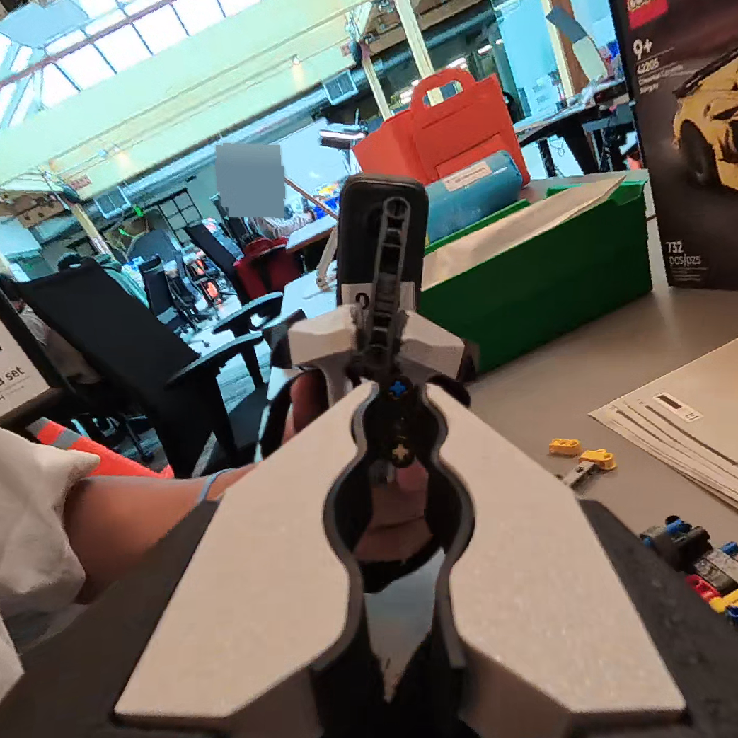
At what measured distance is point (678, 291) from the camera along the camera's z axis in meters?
0.531

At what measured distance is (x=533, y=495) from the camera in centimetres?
9.2

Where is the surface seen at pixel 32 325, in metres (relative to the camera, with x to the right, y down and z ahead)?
(-1.016, -0.098, 1.849)

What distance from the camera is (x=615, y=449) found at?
0.353 meters

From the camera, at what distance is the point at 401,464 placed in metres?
0.141

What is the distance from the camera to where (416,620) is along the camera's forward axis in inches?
11.48

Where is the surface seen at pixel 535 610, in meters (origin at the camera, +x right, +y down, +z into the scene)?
(0.022, 0.033, 0.070)

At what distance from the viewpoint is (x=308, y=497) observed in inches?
3.70

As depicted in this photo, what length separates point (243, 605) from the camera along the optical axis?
0.242ft

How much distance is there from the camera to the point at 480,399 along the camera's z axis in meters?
0.512

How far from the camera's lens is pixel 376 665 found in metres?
0.271
